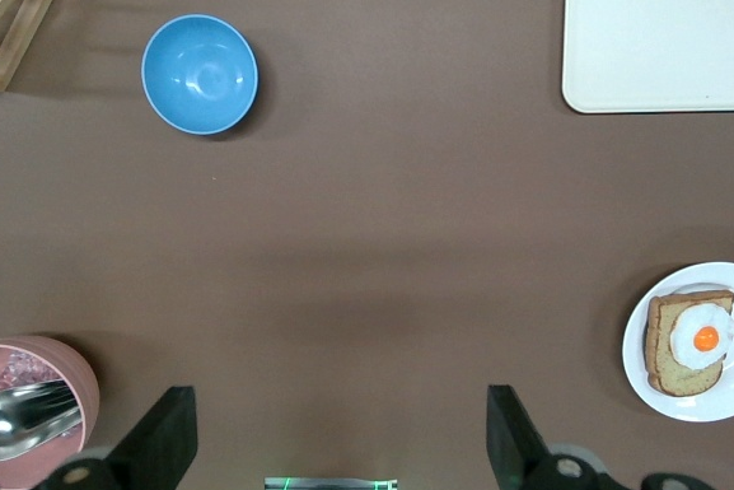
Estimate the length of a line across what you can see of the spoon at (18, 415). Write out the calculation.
Physical span ≈ 8.3 cm
Edges: (13, 388), (25, 452)
Span in the image = √((25 − 13)² + (452 − 388)²) = 65 px
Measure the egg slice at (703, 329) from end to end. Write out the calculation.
Physical span ≈ 8.6 cm
Edges: (689, 366), (713, 305)
Span in the image = √((713 − 689)² + (366 − 305)²) = 66 px
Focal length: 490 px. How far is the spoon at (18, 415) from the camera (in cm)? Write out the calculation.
Distance from the camera = focal length × physical span ÷ span in the image = 490 × 8.3 ÷ 65 = 62.6 cm
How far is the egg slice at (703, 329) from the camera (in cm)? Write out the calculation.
Distance from the camera = focal length × physical span ÷ span in the image = 490 × 8.6 ÷ 66 = 63.8 cm
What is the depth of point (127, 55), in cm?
60.7
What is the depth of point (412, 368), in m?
0.67
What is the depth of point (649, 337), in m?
0.63
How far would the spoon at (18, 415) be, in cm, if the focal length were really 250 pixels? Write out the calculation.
Distance from the camera = focal length × physical span ÷ span in the image = 250 × 8.3 ÷ 65 = 31.9 cm
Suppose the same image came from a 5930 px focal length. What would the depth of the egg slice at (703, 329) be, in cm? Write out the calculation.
Distance from the camera = focal length × physical span ÷ span in the image = 5930 × 8.6 ÷ 66 = 772.7 cm
